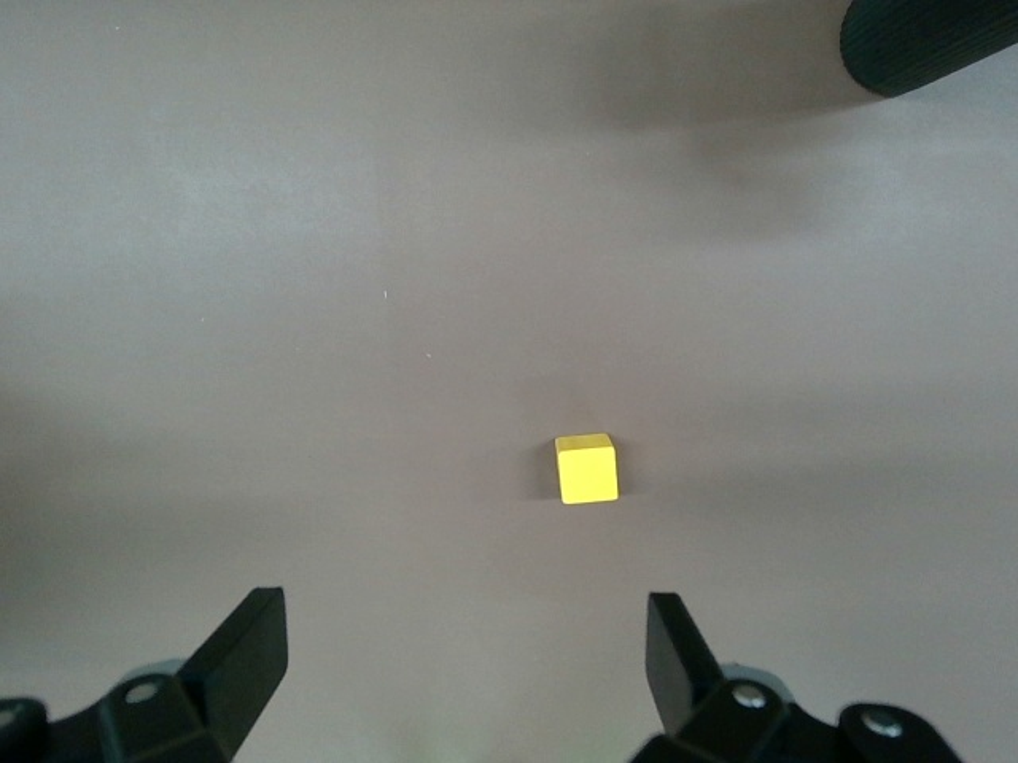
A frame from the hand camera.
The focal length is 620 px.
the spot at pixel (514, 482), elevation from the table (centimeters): 0.0
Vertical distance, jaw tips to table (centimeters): 41.7
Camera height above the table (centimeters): 56.8
